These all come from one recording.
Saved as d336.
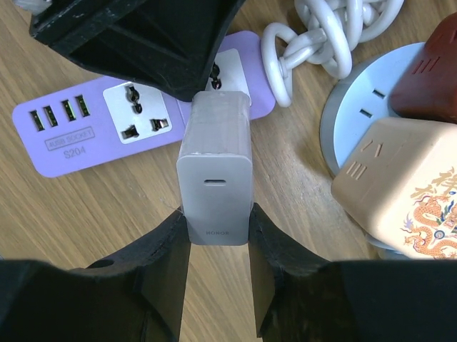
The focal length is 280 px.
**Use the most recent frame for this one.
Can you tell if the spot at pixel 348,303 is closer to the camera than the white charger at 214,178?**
yes

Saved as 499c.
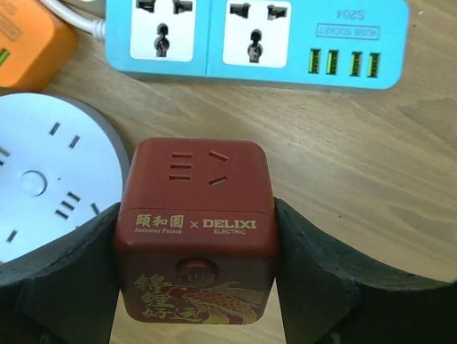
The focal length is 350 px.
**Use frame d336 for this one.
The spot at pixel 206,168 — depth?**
It's 109 millimetres away.

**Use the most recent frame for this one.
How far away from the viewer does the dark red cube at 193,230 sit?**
About 113 millimetres from the camera.

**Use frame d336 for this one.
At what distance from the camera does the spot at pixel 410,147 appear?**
119 millimetres or so.

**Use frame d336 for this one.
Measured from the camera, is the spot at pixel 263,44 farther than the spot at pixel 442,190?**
yes

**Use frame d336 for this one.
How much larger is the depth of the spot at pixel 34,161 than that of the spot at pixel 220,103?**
That's about 39 millimetres.

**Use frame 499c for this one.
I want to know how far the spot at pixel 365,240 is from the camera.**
It's 231 millimetres away.

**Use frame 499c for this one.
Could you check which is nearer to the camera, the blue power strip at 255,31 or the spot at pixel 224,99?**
The blue power strip at 255,31, by the look of it.

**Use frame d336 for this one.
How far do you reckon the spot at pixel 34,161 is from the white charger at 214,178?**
Somewhere around 135 millimetres.

